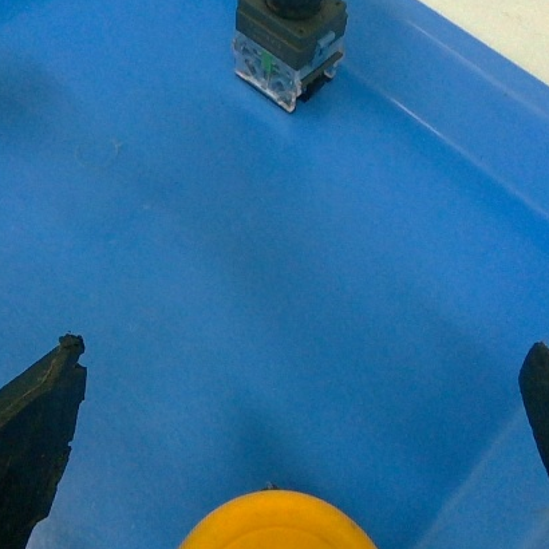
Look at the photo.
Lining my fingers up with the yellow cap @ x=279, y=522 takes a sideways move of 0.4 centimetres left.
